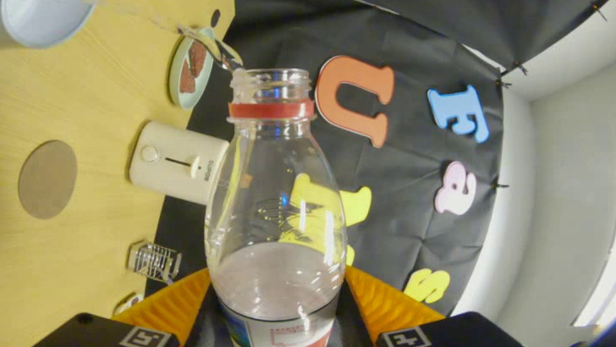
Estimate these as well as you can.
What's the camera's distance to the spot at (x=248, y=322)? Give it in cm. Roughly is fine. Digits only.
10
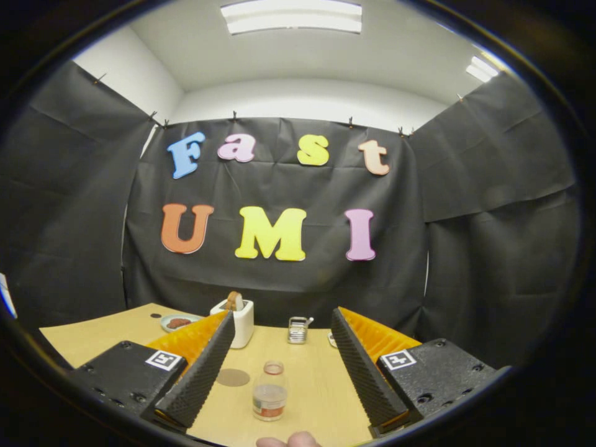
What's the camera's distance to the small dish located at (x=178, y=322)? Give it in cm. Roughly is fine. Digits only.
61
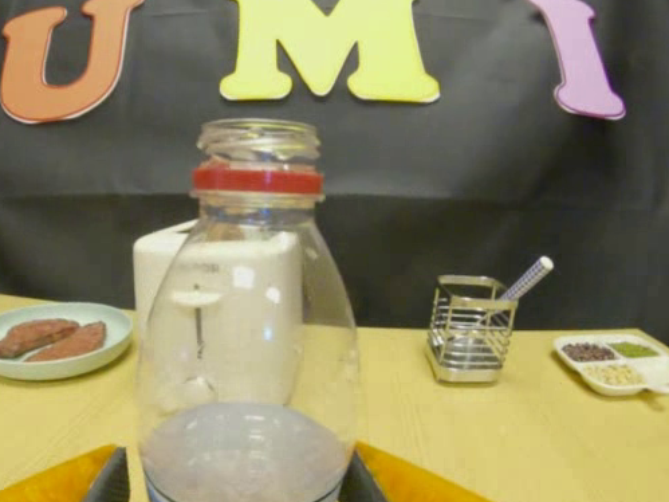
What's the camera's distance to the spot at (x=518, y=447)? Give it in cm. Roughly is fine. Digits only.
29
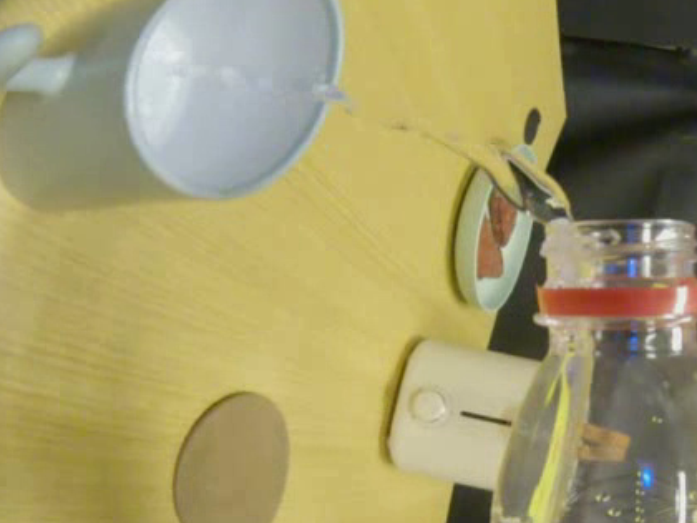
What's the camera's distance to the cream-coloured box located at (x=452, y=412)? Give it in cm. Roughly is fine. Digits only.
41
